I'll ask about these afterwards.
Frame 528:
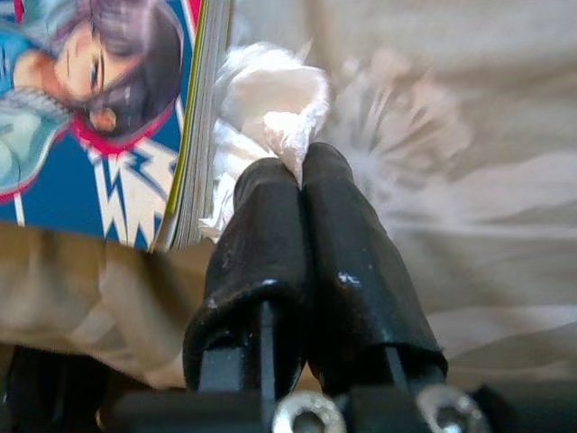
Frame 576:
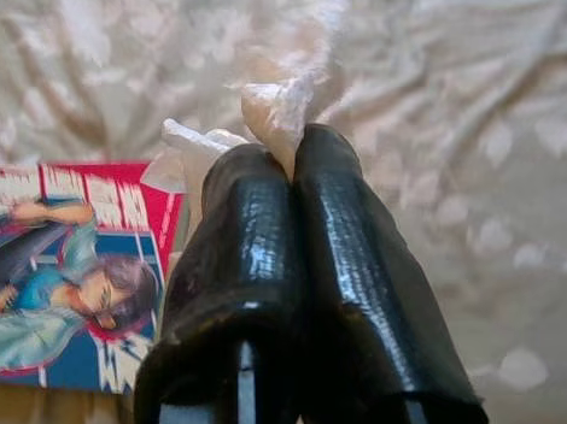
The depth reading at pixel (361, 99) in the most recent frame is 13.7 in.
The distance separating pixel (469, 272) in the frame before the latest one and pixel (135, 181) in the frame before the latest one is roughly 4.0 in.
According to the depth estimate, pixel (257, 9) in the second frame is 15.8 in from the camera.
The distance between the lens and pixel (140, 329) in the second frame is 10.8 in.
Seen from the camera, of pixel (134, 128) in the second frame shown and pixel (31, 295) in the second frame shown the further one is pixel (134, 128) in the second frame shown.
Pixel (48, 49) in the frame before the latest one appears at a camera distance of 4.8 in.
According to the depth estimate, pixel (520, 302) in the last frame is 10.7 in from the camera.
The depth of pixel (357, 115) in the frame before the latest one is 4.1 in.
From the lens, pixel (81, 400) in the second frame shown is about 10.8 in away.
